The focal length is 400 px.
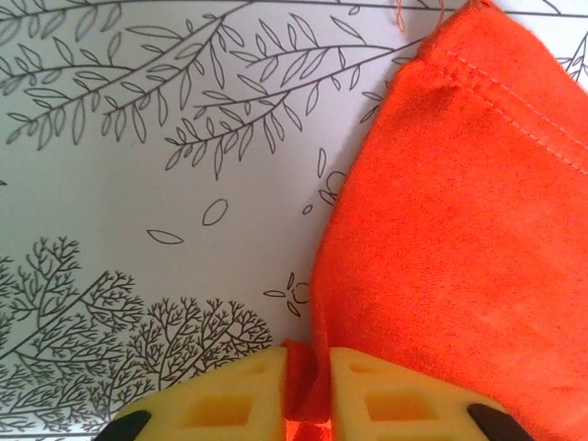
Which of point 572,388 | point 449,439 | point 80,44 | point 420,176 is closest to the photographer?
point 449,439

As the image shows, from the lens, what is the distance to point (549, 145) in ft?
0.364

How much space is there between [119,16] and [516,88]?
100 millimetres

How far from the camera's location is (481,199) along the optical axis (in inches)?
4.21

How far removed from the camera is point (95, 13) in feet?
0.265

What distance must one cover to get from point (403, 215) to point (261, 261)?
0.039 meters

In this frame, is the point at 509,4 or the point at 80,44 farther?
the point at 509,4

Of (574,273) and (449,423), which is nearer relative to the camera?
(449,423)

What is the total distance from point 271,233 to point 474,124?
6.2 cm

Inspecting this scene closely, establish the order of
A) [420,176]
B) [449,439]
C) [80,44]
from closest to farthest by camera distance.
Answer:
[449,439]
[80,44]
[420,176]

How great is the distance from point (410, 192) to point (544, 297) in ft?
0.185

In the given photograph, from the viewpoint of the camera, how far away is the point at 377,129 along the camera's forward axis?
98mm

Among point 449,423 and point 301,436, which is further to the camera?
point 301,436

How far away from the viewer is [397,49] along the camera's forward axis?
9.8cm

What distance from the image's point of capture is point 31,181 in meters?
0.081

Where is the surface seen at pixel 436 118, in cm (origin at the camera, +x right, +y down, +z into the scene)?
(3.7, -2.6, 10.1)

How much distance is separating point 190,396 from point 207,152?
51mm

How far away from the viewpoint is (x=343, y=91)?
96 mm

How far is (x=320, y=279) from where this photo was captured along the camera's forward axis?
0.323 feet

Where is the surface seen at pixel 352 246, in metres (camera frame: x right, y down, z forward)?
(0.015, 0.007, 0.100)

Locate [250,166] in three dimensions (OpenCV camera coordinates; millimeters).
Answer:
(-10, -13, 92)

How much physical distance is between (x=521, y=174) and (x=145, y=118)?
0.327 feet

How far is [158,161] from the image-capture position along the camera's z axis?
0.285 feet
